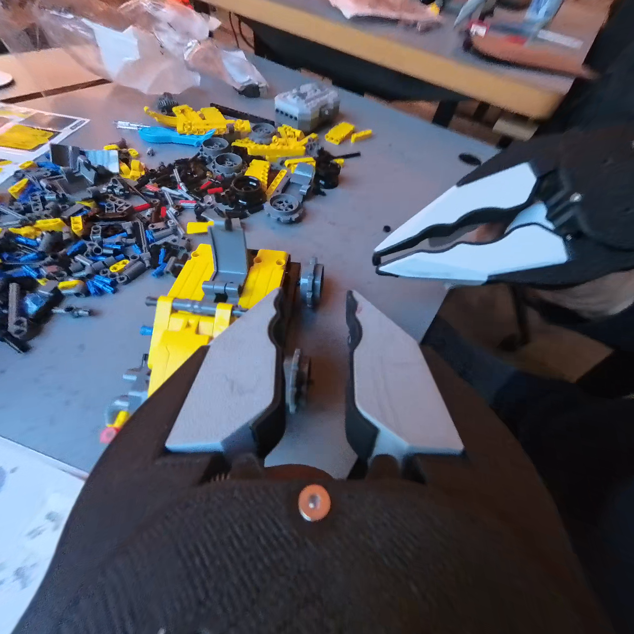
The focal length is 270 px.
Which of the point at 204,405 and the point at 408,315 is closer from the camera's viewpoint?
the point at 204,405

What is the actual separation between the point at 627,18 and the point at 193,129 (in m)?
1.162

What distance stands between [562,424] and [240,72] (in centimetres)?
62.8

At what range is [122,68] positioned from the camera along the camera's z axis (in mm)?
320

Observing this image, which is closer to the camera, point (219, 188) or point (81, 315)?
point (81, 315)

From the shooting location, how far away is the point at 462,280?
0.536ft

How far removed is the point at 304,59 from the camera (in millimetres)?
547

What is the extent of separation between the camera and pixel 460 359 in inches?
12.61

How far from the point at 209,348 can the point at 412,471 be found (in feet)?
0.234

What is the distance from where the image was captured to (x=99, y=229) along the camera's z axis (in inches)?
9.15

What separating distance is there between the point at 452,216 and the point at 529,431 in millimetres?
208

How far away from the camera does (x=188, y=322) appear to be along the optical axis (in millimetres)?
141

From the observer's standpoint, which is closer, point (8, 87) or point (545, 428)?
point (545, 428)

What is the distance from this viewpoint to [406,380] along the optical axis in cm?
8.0

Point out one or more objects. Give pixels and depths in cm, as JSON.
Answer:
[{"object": "grey table", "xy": [377, 192], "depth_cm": 32.8}]

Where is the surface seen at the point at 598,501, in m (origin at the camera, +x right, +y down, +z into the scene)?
(0.170, 0.111, 0.160)

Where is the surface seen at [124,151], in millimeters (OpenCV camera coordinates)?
(-223, -191, 308)

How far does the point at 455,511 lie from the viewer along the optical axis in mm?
49
